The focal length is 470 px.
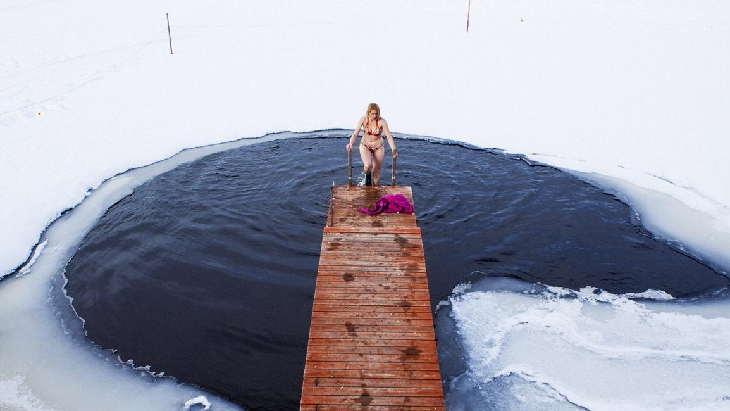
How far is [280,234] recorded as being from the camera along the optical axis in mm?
10326

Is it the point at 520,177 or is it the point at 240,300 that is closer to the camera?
the point at 240,300

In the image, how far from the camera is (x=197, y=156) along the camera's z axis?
1432 cm

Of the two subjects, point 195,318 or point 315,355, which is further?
point 195,318

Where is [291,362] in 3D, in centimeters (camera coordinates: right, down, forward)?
(-114, 245, 741)

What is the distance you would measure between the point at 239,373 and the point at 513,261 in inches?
226

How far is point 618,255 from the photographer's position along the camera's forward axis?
995cm

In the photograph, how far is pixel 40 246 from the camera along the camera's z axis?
1013 centimetres

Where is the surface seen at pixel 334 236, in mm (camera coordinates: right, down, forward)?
(-567, 572, 8727)

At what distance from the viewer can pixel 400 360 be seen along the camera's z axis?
614cm

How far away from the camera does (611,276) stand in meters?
9.30

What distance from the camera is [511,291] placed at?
8909 millimetres

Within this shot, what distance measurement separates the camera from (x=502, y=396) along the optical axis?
22.5ft

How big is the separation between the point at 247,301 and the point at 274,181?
4635mm

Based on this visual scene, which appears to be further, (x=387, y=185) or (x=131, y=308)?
(x=387, y=185)

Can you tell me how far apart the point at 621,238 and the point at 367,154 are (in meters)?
5.93

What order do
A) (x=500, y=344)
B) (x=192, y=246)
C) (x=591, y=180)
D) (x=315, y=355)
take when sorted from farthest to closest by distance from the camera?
(x=591, y=180) → (x=192, y=246) → (x=500, y=344) → (x=315, y=355)

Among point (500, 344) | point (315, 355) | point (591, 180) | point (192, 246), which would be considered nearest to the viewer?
point (315, 355)

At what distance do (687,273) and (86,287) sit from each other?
1172 cm

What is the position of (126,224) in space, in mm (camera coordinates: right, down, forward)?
(-5519, 440, 10938)

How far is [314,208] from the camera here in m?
11.3

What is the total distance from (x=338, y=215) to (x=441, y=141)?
691cm

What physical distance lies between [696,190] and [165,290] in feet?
42.7
